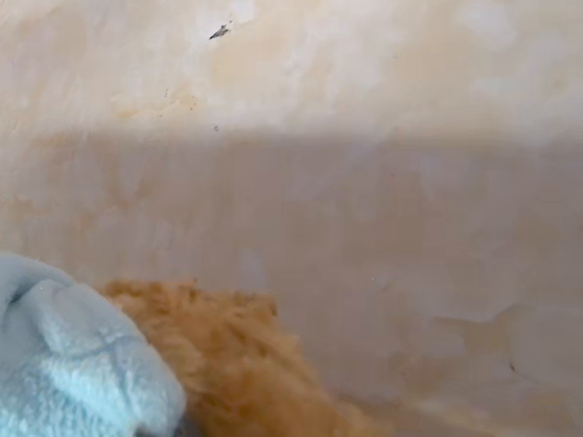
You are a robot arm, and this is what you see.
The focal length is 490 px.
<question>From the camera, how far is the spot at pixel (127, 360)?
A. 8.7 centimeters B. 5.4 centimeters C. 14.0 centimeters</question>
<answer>A</answer>
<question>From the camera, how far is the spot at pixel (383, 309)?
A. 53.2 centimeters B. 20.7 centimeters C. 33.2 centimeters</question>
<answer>B</answer>
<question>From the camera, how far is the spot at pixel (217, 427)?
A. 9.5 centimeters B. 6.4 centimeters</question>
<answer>A</answer>
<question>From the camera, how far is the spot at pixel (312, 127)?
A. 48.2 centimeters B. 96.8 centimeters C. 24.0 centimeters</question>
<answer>C</answer>
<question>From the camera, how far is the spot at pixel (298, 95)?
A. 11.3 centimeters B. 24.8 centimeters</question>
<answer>B</answer>
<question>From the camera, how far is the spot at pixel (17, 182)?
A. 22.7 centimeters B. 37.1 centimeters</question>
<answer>B</answer>
